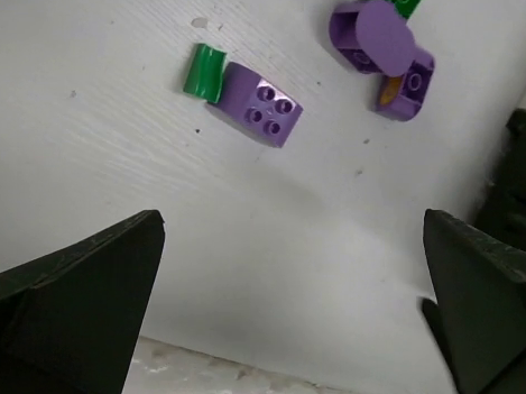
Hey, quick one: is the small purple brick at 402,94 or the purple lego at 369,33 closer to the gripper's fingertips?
the purple lego
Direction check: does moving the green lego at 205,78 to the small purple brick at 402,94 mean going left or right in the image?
right
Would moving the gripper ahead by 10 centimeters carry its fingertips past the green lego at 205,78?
no
